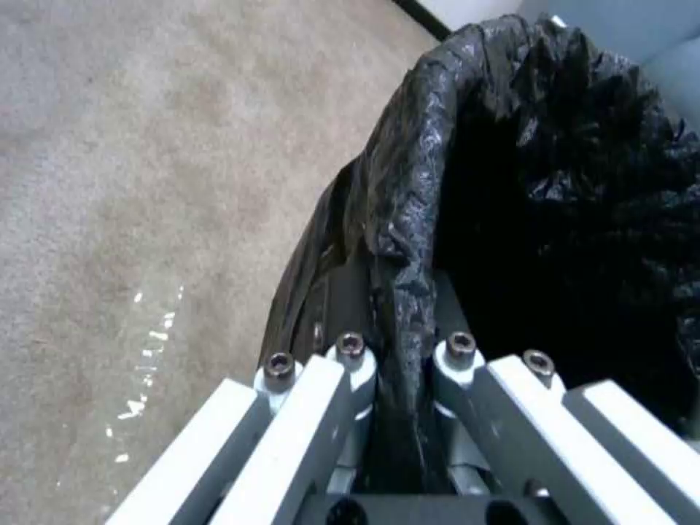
**Question:** What's the camera depth reading for the point at (116, 27)?
A) 1.118 m
B) 2.283 m
C) 0.547 m
**Answer:** C) 0.547 m

**Question:** From the camera's point of view, is the point at (305, 405) or the point at (649, 302) farther away?
A) the point at (305, 405)
B) the point at (649, 302)
**Answer:** B) the point at (649, 302)

**Question:** Checking: how far is the point at (339, 45) from my camera right now?
A) 2.019 m
B) 0.932 m
C) 0.430 m
**Answer:** B) 0.932 m

**Question:** Estimate how far from the lens the point at (479, 230) is.
A) 0.196 m
B) 0.097 m
**Answer:** A) 0.196 m

